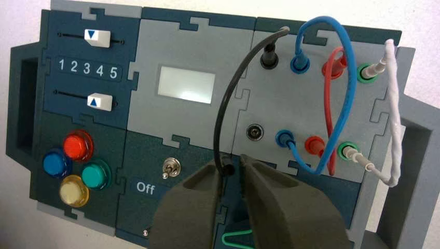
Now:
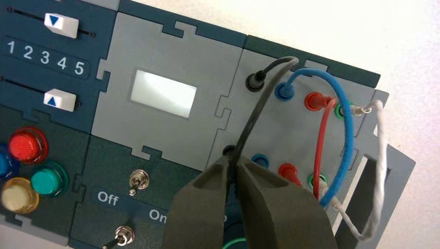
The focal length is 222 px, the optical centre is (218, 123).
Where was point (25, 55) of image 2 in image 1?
[72, 69]
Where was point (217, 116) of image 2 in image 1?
[237, 98]
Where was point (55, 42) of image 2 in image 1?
[94, 54]
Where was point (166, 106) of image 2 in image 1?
[190, 95]
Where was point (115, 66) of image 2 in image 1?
[142, 66]
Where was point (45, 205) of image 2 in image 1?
[94, 198]
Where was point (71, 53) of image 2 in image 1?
[106, 61]
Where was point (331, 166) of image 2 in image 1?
[361, 133]
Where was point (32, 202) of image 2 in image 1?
[84, 196]
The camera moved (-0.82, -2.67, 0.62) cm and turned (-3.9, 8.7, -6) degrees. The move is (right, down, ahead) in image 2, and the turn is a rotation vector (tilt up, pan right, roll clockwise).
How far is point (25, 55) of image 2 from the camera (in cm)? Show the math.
Match in image 1: (72, 69)
Lens distortion: small
With the camera's turn undone = (72, 69) rotated by (3.9, -8.7, 6) degrees = (22, 26)
Shift in y = 26 - 55 = -29 px
Pixels from centre = 26 - 123 = -97 px
Depth = (focal length * move down - pixels from centre * move ahead) / shift = (222 * (-2.67) - (-97) * 0.62) / (-29) = (-592.74 - (-60.14)) / (-29) = -532.6 / (-29) = 18.4 cm
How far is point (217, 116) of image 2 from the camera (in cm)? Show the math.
Match in image 1: (237, 98)
Lens distortion: small
With the camera's turn undone = (237, 98) rotated by (3.9, -8.7, 6) degrees = (207, 83)
Shift in y = 83 - 116 = -33 px
Pixels from centre = 83 - 123 = -40 px
Depth = (focal length * move down - pixels from centre * move ahead) / shift = (222 * (-2.67) - (-40) * 0.62) / (-33) = (-592.74 - (-24.8)) / (-33) = -567.94 / (-33) = 17.2 cm
